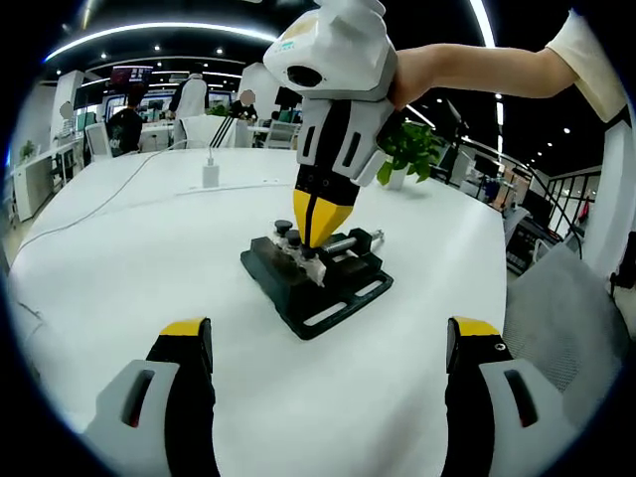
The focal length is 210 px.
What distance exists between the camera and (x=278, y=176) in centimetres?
60.4

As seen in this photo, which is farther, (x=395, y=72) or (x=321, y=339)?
(x=321, y=339)

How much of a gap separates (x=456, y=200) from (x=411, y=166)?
0.520 metres

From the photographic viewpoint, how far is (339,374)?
141mm

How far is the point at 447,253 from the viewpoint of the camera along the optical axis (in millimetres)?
387

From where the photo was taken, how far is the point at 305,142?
0.167 m

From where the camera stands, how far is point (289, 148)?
3212mm

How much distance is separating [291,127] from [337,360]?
3.379 meters

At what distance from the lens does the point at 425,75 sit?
11.1cm

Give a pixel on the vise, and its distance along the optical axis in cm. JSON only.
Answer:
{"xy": [328, 288], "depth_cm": 20.5}

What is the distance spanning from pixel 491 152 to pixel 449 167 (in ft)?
14.736

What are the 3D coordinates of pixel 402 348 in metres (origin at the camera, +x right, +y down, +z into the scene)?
(0.076, 0.115, 0.173)

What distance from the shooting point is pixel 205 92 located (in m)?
1.620

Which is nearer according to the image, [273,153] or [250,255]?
[250,255]

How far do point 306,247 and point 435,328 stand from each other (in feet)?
0.577

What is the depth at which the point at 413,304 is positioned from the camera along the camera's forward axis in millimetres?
234

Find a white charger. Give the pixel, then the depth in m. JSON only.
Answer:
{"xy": [211, 176], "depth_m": 0.403}

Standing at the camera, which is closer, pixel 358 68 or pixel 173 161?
pixel 358 68

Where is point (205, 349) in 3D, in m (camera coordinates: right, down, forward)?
(-0.053, 0.052, 0.071)
